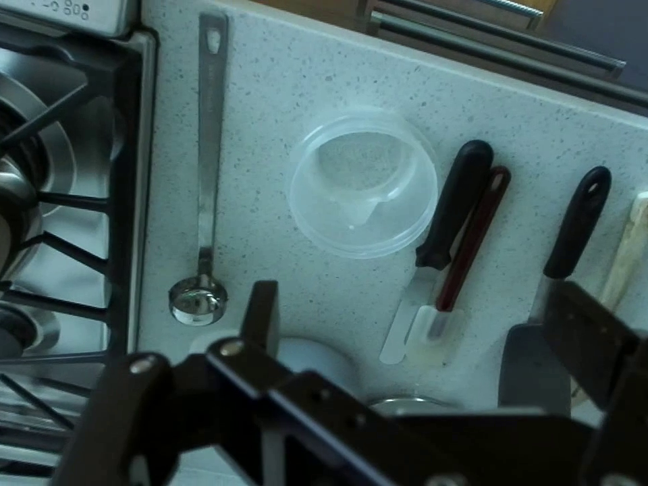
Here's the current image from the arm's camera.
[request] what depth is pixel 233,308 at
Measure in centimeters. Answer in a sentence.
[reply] Along the camera's viewing axis, pixel 233,308 is 53 cm out.
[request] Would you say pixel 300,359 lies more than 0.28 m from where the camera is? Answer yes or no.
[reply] Yes
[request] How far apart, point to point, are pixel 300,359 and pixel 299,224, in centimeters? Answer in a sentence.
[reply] The real-world distance between pixel 300,359 and pixel 299,224 is approximately 15 cm.
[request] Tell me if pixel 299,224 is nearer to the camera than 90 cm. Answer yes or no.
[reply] Yes
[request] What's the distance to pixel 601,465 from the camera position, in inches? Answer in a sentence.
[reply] The distance from the camera to pixel 601,465 is 3 in.
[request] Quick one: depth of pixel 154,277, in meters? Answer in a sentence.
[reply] From the lens, pixel 154,277 is about 0.51 m away.
